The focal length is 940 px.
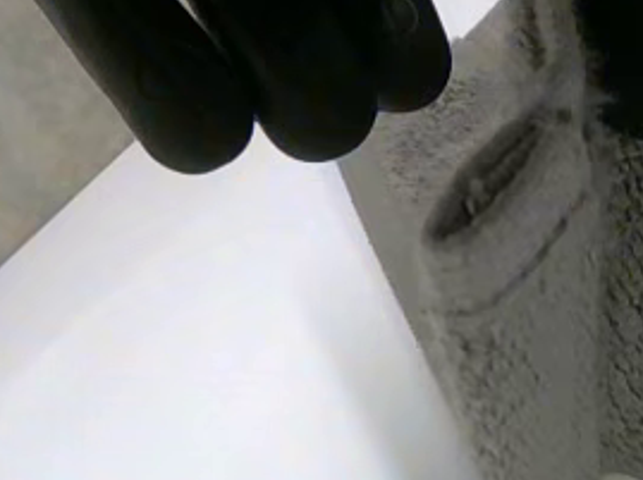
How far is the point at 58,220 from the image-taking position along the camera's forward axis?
60.5cm

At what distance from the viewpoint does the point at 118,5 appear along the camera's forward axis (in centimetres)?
11.7

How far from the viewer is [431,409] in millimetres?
246

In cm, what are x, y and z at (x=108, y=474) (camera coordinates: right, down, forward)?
(-7.3, 8.1, 34.4)

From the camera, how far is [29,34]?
57.1cm

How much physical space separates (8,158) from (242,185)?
23.3 centimetres

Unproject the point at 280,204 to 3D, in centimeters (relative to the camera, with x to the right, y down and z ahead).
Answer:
(-1.6, -1.5, 38.7)

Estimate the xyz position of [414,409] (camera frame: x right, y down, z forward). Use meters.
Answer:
(0.025, 0.045, 0.251)

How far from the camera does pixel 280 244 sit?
1.197 feet

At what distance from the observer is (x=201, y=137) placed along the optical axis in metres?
0.12

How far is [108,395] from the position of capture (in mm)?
385

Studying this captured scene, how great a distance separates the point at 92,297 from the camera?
0.47 metres

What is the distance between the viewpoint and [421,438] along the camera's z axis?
0.792ft
